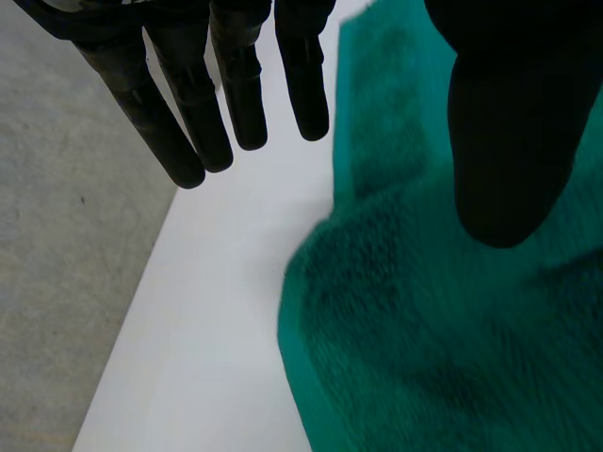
the surface at (22,93) or the surface at (153,222) in front: surface at (22,93)
sensor-to-surface at (45,406) distance (m): 0.419
the surface at (45,69) camera range (m): 0.409
range the surface at (22,93) to the surface at (64,118) (m): 0.043
point-to-point distance the surface at (45,406)–the surface at (45,69) (m): 0.382
depth to the surface at (64,118) (m): 0.424
